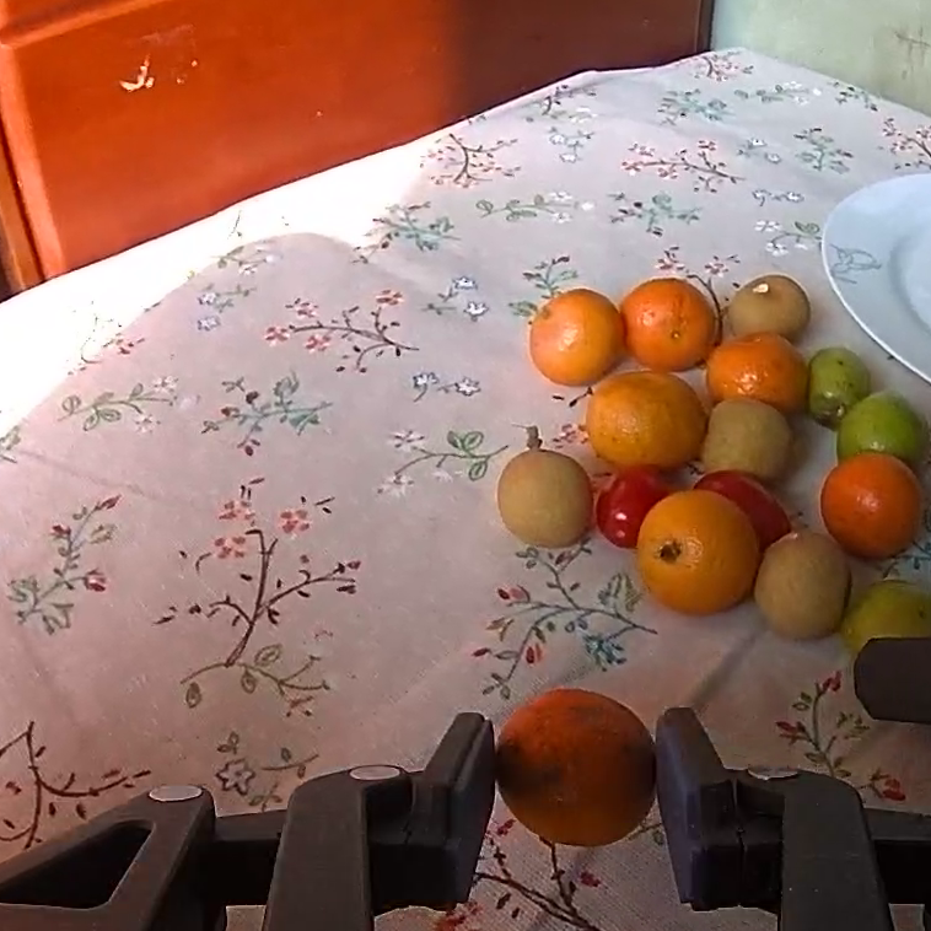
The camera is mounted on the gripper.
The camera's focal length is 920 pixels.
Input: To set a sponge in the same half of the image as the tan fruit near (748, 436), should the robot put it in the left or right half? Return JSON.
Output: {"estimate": "right"}
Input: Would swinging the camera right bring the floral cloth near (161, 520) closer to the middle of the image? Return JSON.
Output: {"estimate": "no"}
